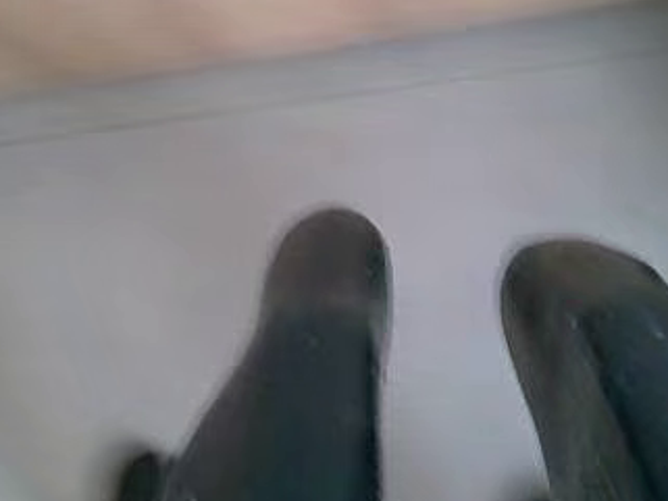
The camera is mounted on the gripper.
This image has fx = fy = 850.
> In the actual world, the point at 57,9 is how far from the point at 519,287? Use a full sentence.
The segment joining the point at 57,9 and the point at 519,287 has a length of 52.5 cm.
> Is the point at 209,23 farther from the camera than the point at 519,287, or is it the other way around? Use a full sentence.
Of the point at 209,23 and the point at 519,287, the more remote from the camera is the point at 209,23.
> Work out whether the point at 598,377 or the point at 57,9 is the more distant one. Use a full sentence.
When the point at 598,377 and the point at 57,9 are compared by camera distance, the farther is the point at 57,9.
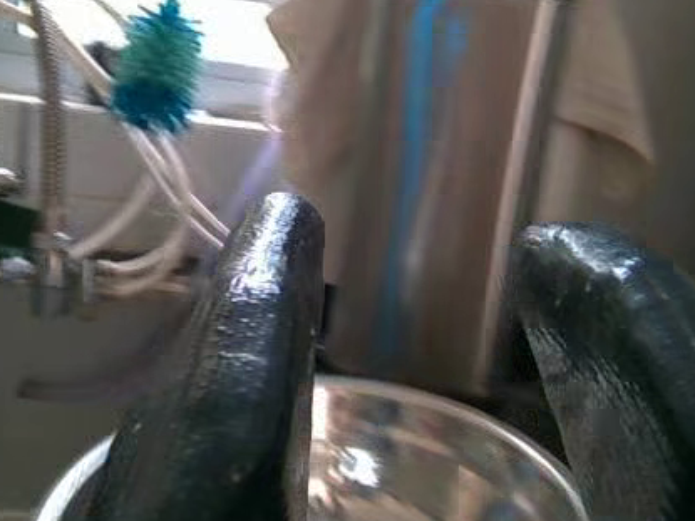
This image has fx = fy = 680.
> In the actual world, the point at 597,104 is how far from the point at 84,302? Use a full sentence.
The segment joining the point at 597,104 and the point at 84,302 has a length of 37.6 cm.
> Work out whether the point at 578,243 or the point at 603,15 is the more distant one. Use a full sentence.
When the point at 578,243 and the point at 603,15 are compared by camera distance, the farther is the point at 603,15.
